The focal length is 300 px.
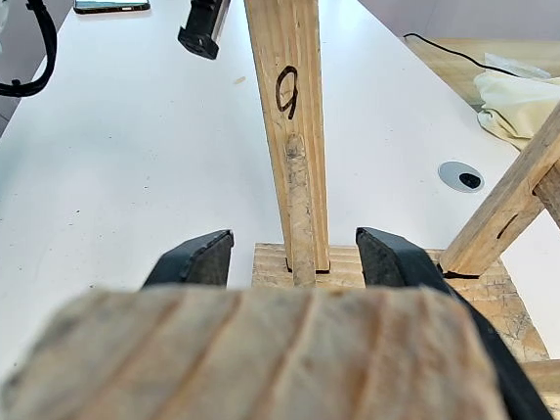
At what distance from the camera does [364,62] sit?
1.929 feet

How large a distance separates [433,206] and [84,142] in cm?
44.3

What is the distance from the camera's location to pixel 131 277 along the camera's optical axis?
0.893 ft

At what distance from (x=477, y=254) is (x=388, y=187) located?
0.454 ft

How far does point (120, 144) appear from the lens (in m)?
0.40

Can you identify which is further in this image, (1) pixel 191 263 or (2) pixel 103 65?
(2) pixel 103 65

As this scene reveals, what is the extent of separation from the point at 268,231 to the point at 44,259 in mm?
211

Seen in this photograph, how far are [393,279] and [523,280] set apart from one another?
0.968ft

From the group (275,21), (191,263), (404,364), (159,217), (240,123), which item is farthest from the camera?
(240,123)

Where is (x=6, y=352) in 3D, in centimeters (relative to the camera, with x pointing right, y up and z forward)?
(-21.1, -11.0, 22.7)

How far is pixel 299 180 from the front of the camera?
15.3 centimetres

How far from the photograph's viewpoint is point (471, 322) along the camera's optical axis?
0.06 metres

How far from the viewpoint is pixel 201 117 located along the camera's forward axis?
0.44m

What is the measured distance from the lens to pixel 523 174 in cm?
19.0

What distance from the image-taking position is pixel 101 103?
458mm

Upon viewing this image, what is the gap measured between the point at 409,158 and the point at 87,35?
0.65 meters

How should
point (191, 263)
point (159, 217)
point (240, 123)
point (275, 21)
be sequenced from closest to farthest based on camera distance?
point (191, 263) < point (275, 21) < point (159, 217) < point (240, 123)

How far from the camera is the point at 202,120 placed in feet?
1.44

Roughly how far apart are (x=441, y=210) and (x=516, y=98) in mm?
241

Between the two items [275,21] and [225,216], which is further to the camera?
[225,216]

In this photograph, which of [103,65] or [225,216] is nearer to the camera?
[225,216]

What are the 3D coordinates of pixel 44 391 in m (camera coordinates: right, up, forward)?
(-0.041, -0.032, 0.051)

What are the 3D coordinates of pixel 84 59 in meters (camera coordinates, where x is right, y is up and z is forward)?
(-0.343, 0.263, 0.546)
